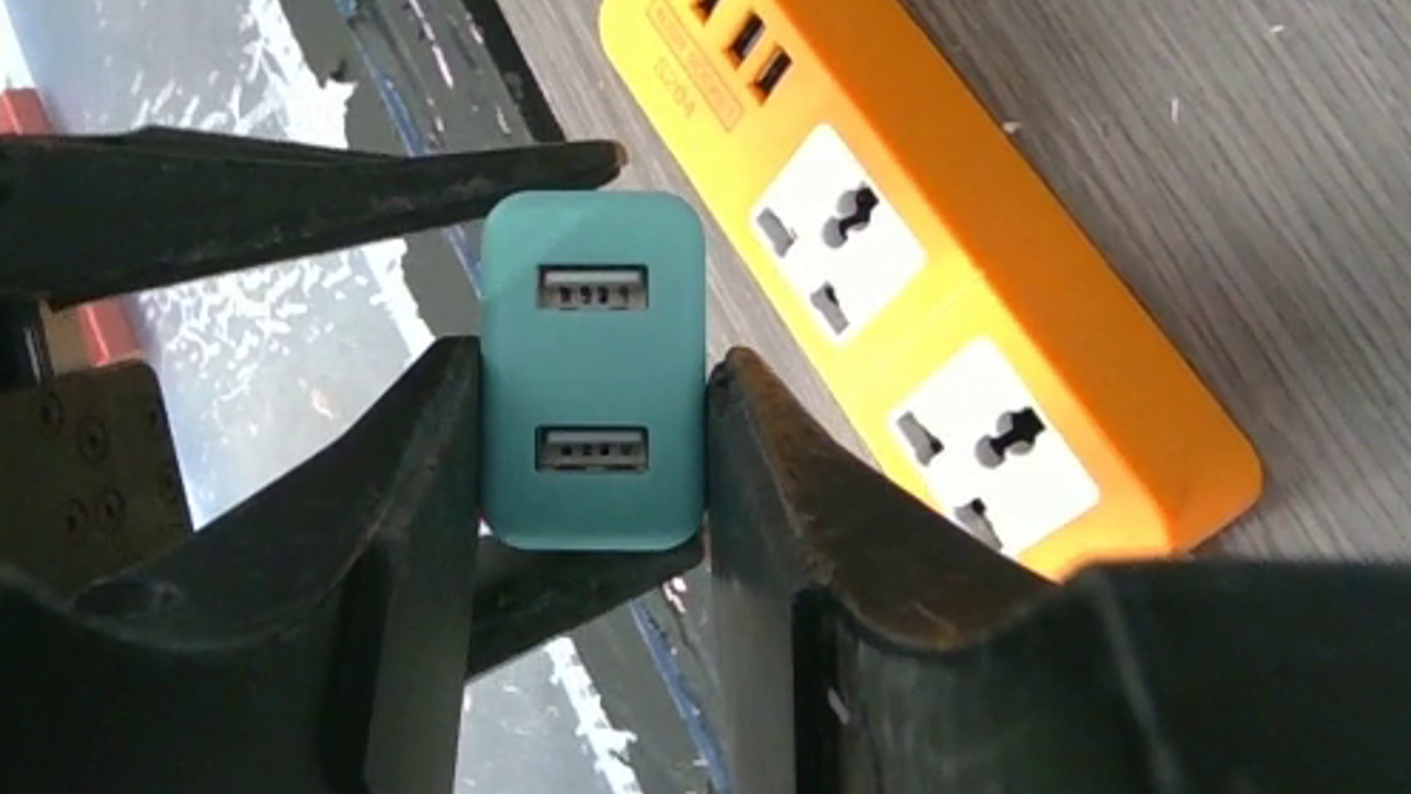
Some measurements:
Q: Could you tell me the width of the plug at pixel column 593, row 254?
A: Looks like 2.4cm.
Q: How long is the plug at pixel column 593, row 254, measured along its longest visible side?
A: Around 3.9cm, longest side.
